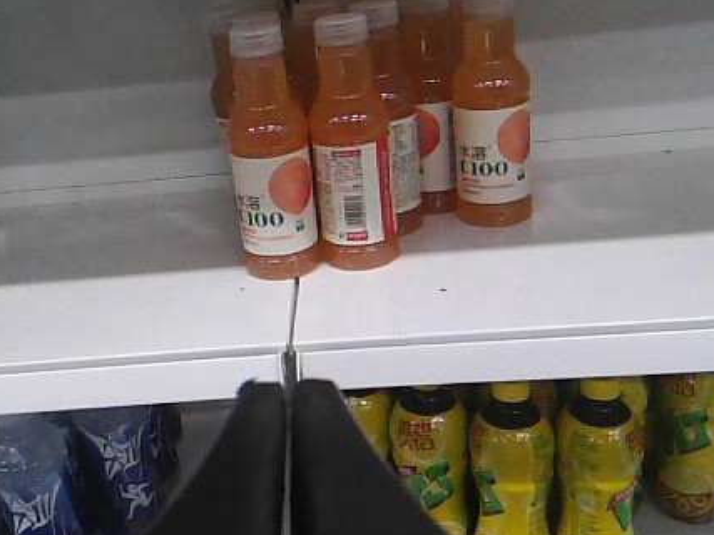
1. pixel (42, 109) further than 20 in from cam
Yep
2. quick check: pixel (101, 371) or pixel (644, 224) closer to cam?
Going with pixel (101, 371).
3. depth of pixel (313, 29)
Round it.
Depth: 24 in.
4. Looking at this photo, what's the depth of pixel (346, 211)? Round it.
Roughly 26 in from the viewpoint.
5. In this picture, how far from the camera is pixel (326, 258)? Round it.
Its depth is about 27 in.
6. What's the range from the camera to pixel (443, 154)? Round it.
Somewhere near 29 in.
7. Pixel (313, 29) from pixel (346, 211), distance? Round it.
The distance is about 6 in.
